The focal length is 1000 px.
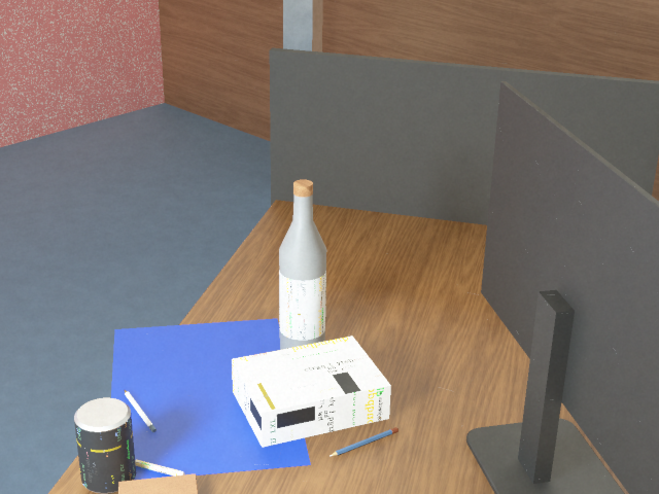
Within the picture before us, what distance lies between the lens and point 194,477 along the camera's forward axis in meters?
1.354

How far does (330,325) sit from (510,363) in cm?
31.9

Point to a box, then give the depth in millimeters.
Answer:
(310, 390), 1470 millimeters

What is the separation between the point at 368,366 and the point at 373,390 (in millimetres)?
59

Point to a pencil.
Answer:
[366, 442]

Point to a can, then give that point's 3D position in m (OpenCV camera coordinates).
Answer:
(105,445), at (-0.293, 0.259, 1.312)

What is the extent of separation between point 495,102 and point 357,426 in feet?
2.697

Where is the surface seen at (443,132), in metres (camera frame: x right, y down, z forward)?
(0.236, -0.238, 2.078)

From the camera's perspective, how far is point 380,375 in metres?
1.509

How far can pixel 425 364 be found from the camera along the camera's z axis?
1.650m

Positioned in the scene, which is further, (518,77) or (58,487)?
(518,77)

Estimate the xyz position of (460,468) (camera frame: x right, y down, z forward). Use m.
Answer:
(0.185, 0.312, 1.412)

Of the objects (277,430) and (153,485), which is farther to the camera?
(277,430)

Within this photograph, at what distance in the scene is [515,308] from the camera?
145.0cm

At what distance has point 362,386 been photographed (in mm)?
1481

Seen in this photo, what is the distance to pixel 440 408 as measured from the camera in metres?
1.542

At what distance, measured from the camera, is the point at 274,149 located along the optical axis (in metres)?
2.193

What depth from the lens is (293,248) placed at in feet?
5.161

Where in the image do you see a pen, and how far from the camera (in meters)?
(159, 468), 1.389 meters

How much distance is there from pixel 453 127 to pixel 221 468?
3.142ft
